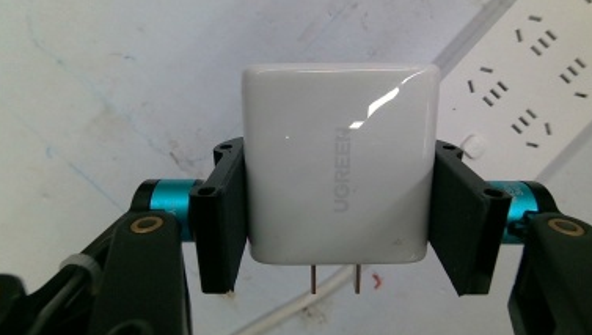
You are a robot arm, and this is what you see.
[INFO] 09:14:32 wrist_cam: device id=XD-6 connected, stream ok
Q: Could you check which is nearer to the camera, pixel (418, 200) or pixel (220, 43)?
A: pixel (418, 200)
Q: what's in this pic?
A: A gripper with two black fingers is holding a white UGREEN charger over a scuffed white surface.
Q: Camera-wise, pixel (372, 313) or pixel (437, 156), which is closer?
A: pixel (437, 156)
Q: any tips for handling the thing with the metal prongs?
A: Grip it by the sides of the casing and keep the prongs from getting bumped or bent.
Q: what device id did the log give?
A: The log gives the device id as XD-6.
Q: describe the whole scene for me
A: Two black gripper fingers with teal parts behind them hold a glossy white UGREEN plug-in charger, prongs pointing toward the bottom of the image. Below is a pale surface with scuffs and faint blue marks, with a white cable running across it. A white panel with groups of dark slots, like a power strip, sits in the upper right.
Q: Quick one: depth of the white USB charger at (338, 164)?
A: 8.8 cm
